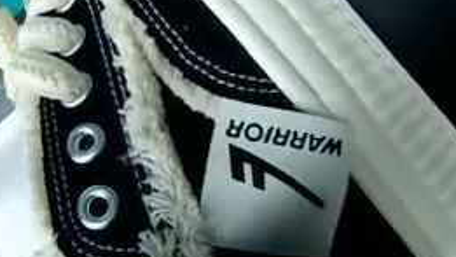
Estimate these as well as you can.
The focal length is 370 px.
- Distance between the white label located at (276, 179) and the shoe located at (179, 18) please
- roughly 2.0 in
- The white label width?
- roughly 1.2 in
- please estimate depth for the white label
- roughly 3.2 in
